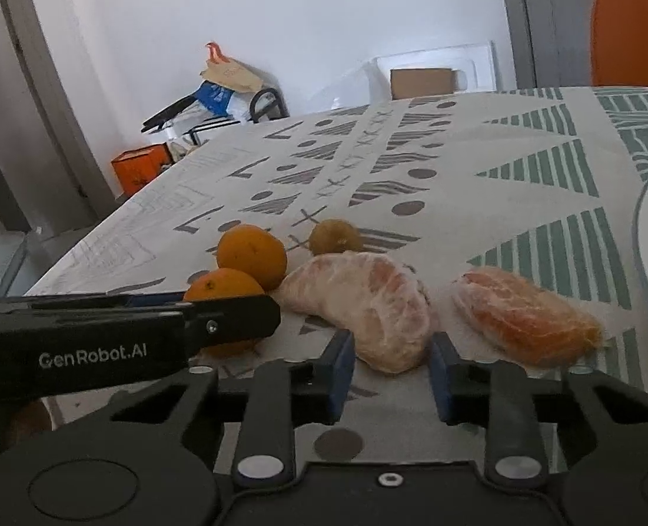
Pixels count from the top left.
Between pixel (390, 349) and pixel (598, 13), the more distant from the lens is pixel (598, 13).
The estimated depth of pixel (564, 313) from the camera is 145 millimeters.
The photo places pixel (620, 252) at a depth of 169 millimeters.
The estimated distance from pixel (598, 13) to pixel (620, 252) is 455 millimeters.
Taking depth into account, pixel (231, 282) and pixel (390, 349) are 77 millimeters apart.
Checking pixel (260, 155) against pixel (248, 16), the farther from the camera turns out to be pixel (248, 16).
The camera sees pixel (231, 282) at a depth of 195 millimeters.
